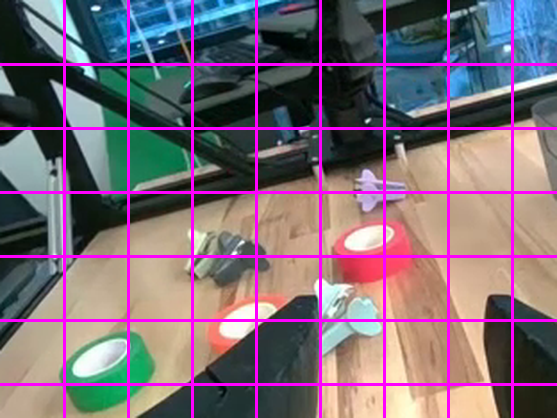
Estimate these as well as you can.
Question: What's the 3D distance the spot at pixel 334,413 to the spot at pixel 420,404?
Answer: Roughly 2.1 inches.

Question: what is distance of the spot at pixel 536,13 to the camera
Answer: Roughly 132.4 inches.

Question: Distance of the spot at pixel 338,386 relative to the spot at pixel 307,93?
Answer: Roughly 18.0 inches.

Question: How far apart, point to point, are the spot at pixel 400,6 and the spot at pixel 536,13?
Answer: Roughly 103.8 inches.

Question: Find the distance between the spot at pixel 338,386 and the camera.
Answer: Roughly 14.3 inches.

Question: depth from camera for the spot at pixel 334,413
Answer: Roughly 13.5 inches.

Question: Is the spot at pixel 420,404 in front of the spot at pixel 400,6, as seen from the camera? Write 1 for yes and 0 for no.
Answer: 1

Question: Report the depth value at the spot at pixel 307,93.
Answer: Roughly 29.1 inches.

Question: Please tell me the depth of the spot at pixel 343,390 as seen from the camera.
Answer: Roughly 14.1 inches.

